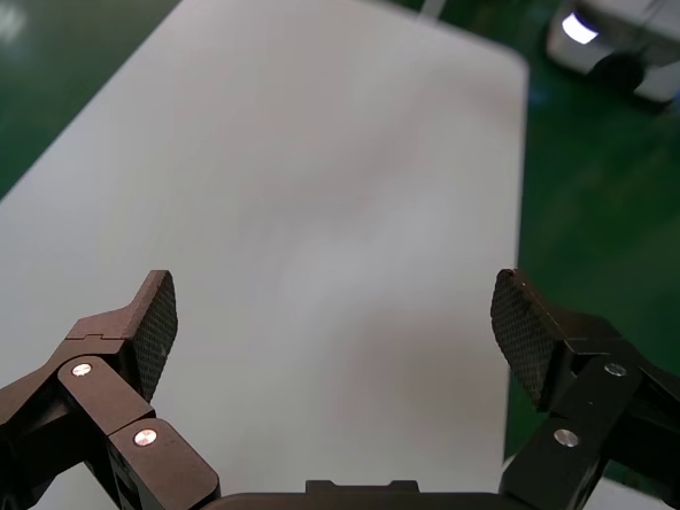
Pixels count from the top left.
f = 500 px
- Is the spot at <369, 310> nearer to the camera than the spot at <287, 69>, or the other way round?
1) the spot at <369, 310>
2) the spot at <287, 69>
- 1
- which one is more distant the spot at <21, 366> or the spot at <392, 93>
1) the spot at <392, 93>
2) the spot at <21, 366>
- 1
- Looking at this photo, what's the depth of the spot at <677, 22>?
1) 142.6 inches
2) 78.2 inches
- 2
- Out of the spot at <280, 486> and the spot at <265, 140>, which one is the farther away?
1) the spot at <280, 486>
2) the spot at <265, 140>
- 2
